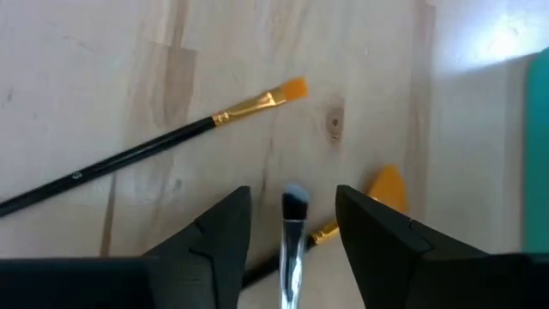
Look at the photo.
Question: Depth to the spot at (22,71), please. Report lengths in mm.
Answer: 97 mm

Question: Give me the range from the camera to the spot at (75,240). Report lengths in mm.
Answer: 96 mm

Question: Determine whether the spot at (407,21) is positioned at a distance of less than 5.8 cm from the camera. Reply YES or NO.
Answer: NO

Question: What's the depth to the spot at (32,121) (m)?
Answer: 0.096 m

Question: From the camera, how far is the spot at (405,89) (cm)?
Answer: 12.9 cm

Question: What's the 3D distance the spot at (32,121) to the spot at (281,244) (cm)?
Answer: 10.0 cm

